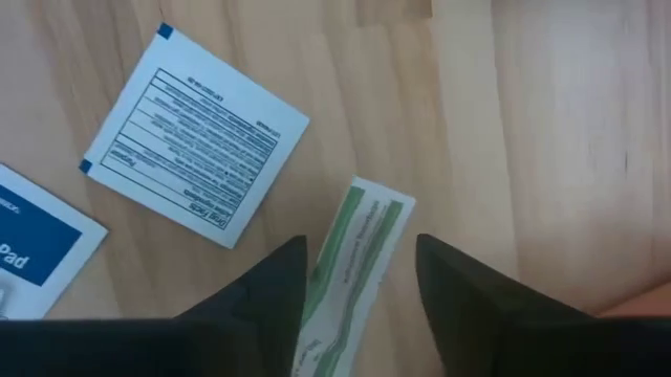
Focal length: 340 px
Operator: How far does the green-striped strip lie from the point of view of this shot? Roughly is fine.
Robot: 11 cm
Operator: How wide is the white printed packet, so I know how far to open the claw? Roughly is fine.
Robot: 5 cm
Operator: How far off is the white printed packet seen at [194, 147] from the green-striped strip seen at [354, 257]? Roughly is fine.
Robot: 6 cm
